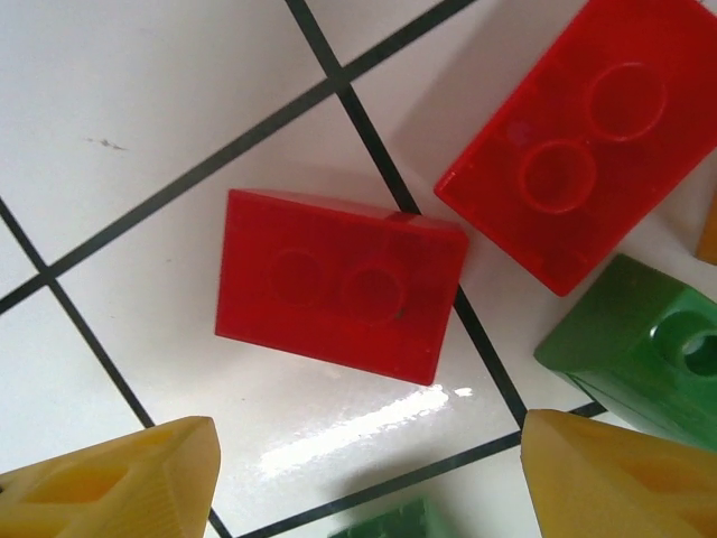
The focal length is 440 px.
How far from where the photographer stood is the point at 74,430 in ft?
0.455

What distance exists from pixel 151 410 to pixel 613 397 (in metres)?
0.123

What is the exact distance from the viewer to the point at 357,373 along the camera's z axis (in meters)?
0.118

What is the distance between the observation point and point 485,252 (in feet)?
0.343

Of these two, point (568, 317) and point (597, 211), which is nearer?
point (597, 211)

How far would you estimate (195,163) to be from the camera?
111 millimetres

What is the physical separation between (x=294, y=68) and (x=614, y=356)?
9.1 cm

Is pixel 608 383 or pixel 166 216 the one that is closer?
pixel 608 383

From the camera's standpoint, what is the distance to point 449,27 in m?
0.095

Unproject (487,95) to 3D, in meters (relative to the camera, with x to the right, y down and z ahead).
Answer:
(0.029, -0.039, 0.097)

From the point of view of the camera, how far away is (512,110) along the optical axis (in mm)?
77

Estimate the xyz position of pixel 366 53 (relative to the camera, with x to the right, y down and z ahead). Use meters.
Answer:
(0.002, -0.049, 0.099)

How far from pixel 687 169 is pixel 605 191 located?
1.3cm

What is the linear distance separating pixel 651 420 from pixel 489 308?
4.0cm

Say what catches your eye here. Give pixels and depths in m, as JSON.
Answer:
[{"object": "green brick", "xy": [639, 349], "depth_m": 0.079}]

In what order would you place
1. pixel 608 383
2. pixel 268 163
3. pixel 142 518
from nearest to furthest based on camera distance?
pixel 142 518
pixel 608 383
pixel 268 163

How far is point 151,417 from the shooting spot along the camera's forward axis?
132 mm

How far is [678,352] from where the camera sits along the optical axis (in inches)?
3.02
